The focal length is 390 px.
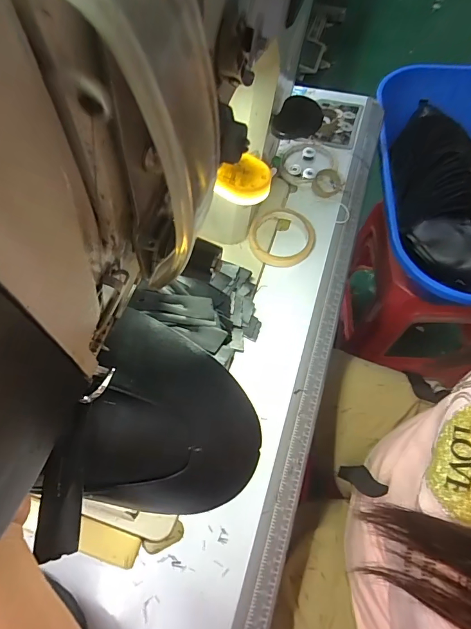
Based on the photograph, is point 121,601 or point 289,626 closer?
point 121,601

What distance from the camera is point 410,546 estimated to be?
0.899 ft

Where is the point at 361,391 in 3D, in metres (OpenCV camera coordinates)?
(0.186, 0.114, 0.586)

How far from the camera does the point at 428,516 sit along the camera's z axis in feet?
0.895

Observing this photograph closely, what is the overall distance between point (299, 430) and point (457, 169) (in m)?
0.617

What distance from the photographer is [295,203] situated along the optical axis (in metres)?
0.601

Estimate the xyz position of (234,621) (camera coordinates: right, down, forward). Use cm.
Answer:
(-0.1, 28.3, 36.8)

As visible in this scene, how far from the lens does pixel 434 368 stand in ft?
3.305

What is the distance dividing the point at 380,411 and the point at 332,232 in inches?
10.47

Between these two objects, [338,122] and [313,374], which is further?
[338,122]

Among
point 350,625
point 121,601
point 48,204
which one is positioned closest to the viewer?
point 48,204

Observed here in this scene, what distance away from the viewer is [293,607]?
47.9cm

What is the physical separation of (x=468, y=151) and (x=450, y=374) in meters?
0.541

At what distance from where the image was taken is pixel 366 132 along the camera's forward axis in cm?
66.3

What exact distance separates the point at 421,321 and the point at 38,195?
92.2cm

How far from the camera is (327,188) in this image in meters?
0.596

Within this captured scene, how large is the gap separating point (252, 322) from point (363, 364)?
229 millimetres

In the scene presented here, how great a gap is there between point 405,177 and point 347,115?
0.194 m

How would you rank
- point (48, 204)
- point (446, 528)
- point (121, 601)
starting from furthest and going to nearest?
point (121, 601) > point (446, 528) > point (48, 204)

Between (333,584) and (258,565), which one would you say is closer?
(258,565)

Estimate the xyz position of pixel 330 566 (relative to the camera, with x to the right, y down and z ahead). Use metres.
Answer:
(0.118, 0.312, 0.495)

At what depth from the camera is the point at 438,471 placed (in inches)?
11.31

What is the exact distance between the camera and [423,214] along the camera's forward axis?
71.1 centimetres
